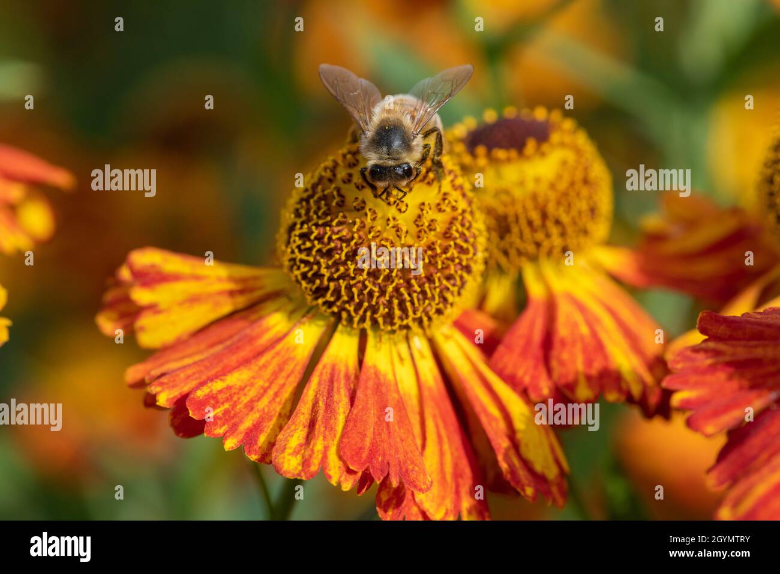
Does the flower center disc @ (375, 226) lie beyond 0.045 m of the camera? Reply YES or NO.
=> YES
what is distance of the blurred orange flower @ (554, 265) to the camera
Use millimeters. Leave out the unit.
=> 122
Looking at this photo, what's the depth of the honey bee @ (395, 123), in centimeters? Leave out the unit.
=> 10.9
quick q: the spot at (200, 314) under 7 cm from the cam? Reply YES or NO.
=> NO
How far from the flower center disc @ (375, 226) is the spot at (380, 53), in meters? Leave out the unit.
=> 0.035
